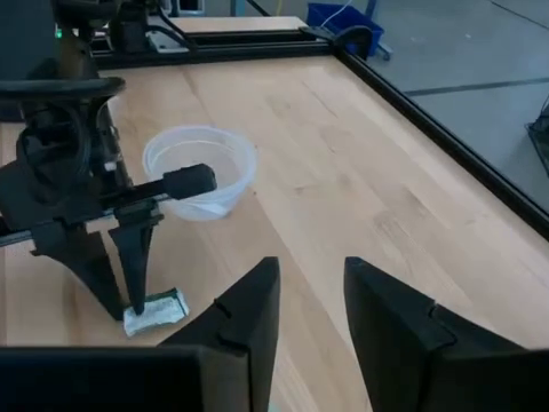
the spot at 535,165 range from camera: 2.2 m
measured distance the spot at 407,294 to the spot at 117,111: 0.5 m
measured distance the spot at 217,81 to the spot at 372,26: 2.6 m
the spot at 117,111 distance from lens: 0.5 m
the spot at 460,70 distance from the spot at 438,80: 0.4 m
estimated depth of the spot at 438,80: 2.8 m
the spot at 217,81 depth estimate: 0.6 m
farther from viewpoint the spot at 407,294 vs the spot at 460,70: The spot at 460,70
